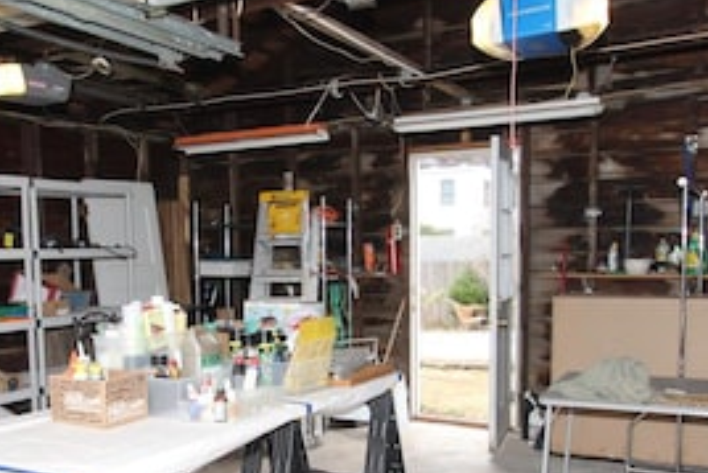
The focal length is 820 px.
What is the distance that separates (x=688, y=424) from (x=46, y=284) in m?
4.62

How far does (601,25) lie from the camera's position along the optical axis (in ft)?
9.73

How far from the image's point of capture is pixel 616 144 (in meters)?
6.12

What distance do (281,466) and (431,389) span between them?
17.0 ft

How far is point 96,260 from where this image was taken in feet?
21.5

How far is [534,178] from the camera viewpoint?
6.39 meters

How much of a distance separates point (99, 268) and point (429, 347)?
15.5 feet

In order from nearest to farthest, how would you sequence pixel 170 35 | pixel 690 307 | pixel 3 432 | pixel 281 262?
pixel 3 432, pixel 170 35, pixel 690 307, pixel 281 262

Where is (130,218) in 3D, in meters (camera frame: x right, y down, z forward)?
(-1.84, -0.13, 6.76)

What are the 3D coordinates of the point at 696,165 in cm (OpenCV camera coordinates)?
(232, -45, 586)

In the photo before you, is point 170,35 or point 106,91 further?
point 106,91

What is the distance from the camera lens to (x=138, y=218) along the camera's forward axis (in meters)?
6.81

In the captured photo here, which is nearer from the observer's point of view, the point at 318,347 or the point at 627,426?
the point at 318,347

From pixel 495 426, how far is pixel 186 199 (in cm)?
359

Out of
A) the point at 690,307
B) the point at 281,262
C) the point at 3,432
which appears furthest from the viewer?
the point at 281,262

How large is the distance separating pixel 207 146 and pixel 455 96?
200 cm

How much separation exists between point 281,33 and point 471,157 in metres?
1.80

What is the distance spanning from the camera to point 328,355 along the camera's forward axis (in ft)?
12.4

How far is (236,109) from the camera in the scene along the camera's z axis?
748 cm

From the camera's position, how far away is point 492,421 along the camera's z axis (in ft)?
18.8

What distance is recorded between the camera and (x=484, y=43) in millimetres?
3114

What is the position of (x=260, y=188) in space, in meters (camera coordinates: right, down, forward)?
(-0.84, -0.39, 7.41)
